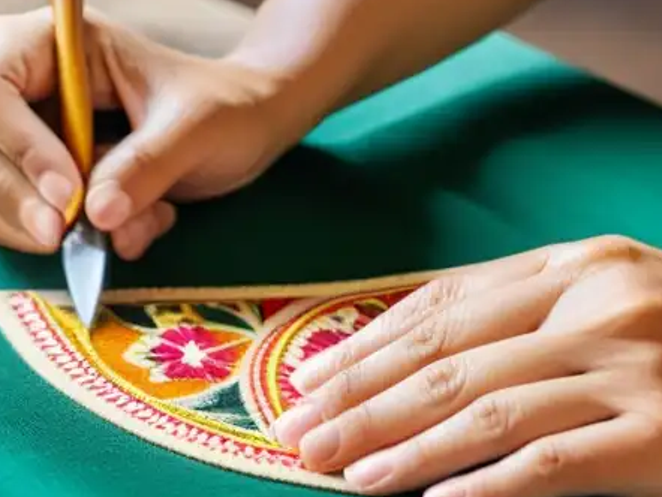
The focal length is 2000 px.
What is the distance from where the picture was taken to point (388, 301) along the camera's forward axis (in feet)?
2.69

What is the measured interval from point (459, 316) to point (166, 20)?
462 mm

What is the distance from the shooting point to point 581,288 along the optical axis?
713 mm

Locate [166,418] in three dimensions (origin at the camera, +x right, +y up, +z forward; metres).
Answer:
(-0.06, -0.06, 0.73)

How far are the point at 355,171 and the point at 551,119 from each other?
0.39 feet

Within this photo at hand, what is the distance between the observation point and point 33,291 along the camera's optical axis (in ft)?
2.68

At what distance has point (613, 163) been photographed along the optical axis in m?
0.95

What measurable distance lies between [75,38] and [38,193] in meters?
0.07

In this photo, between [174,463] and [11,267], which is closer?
[174,463]

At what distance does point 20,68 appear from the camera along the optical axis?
33.9 inches

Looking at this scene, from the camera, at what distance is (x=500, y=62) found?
3.45ft

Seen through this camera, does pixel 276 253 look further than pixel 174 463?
Yes

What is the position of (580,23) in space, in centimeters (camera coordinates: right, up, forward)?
(36, 32, 285)

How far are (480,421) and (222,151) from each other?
24 centimetres

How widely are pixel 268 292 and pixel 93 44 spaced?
143 millimetres

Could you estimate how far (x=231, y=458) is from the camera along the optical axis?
704mm

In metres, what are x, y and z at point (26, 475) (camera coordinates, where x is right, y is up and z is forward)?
(-0.10, -0.08, 0.68)

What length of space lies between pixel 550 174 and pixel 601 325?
25cm

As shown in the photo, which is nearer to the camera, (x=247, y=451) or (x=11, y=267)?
(x=247, y=451)

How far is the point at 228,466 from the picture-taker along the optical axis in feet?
2.30

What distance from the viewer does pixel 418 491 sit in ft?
2.26
